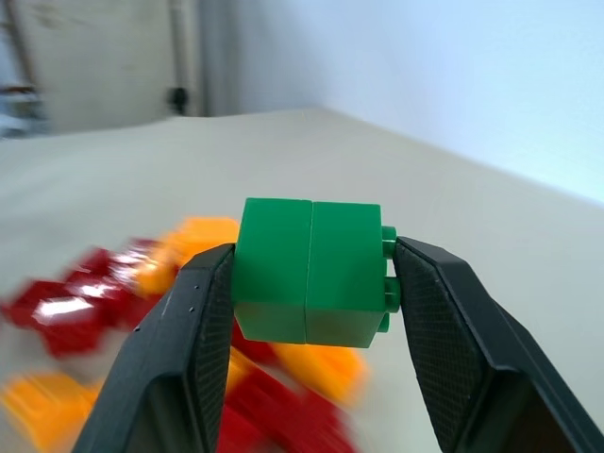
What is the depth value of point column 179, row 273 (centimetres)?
About 7.8 cm from the camera.

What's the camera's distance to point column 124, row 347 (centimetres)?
6.2 cm or so.

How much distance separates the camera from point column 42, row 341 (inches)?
I'd say 8.7 in.

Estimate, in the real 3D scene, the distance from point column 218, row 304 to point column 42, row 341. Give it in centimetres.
My estimate is 20.5 cm.

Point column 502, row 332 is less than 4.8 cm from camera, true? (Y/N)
N

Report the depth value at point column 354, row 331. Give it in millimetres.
Roughly 105 mm from the viewpoint.

